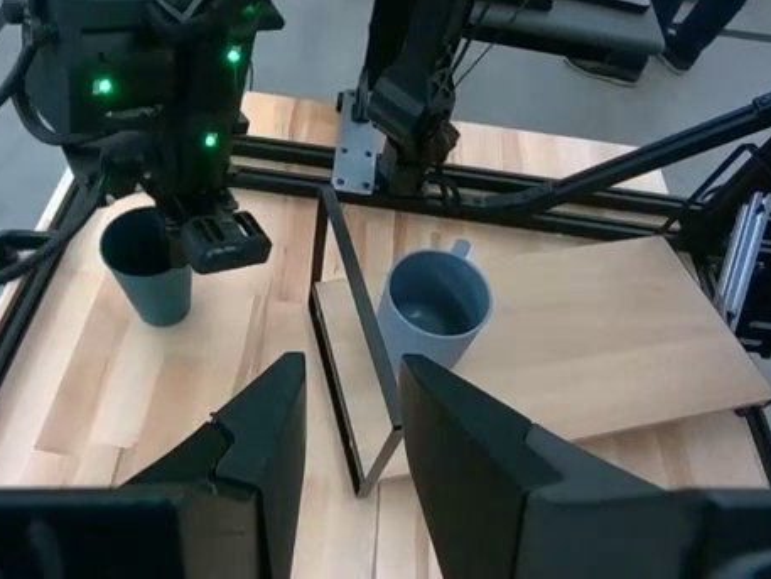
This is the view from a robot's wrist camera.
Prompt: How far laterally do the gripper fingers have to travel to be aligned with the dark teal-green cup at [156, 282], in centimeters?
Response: Left 14.1 cm.

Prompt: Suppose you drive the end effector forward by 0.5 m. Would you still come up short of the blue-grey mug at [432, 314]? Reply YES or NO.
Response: NO.

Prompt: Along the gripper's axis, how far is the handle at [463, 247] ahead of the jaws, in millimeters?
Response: 367 mm.

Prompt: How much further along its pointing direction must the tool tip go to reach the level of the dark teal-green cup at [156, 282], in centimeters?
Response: 34.9 cm.

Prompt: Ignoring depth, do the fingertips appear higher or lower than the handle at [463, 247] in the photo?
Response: Lower.

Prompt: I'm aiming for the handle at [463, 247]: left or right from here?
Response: Right.

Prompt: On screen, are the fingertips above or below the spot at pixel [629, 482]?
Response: Above.

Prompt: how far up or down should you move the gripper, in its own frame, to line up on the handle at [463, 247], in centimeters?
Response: Down 8.1 cm.

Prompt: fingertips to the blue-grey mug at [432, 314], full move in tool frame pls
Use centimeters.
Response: Right 10.7 cm, down 14.7 cm and forward 36.9 cm.

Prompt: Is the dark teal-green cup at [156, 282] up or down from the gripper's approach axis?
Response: Down.

